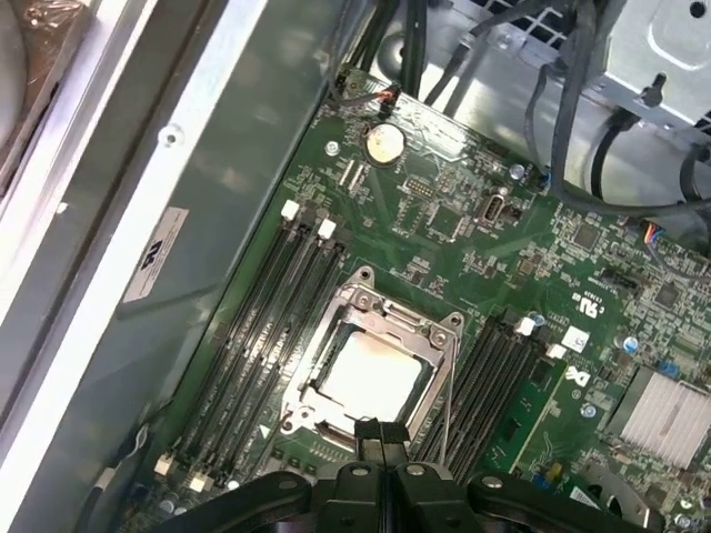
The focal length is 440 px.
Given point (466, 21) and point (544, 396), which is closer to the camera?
point (544, 396)

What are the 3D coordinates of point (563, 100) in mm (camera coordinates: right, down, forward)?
(85, -70, 177)

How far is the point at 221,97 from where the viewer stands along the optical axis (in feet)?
0.298

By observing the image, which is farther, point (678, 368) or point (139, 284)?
point (678, 368)

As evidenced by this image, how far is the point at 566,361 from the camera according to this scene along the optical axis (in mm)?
228

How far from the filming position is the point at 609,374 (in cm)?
25.0

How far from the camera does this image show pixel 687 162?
0.238m

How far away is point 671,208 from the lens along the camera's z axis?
0.233m

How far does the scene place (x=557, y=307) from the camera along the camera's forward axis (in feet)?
0.815

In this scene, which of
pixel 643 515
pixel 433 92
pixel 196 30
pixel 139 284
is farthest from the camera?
pixel 433 92

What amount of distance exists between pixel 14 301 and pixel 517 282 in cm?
22.4

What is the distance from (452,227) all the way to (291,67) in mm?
122

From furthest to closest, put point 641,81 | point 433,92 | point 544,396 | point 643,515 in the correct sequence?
point 433,92 > point 544,396 > point 643,515 > point 641,81

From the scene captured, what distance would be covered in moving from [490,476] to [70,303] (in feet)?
0.346

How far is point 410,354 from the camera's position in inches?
9.46

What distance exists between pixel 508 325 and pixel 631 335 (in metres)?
0.077

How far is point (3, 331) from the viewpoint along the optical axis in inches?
3.50

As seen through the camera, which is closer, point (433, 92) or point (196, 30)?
point (196, 30)

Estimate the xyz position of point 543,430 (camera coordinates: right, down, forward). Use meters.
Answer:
(0.109, 0.092, 0.253)

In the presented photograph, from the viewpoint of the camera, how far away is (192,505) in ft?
0.806

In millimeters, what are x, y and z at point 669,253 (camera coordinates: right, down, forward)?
(180, -10, 249)

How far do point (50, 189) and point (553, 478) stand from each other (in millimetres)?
336

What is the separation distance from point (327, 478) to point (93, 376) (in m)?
0.075
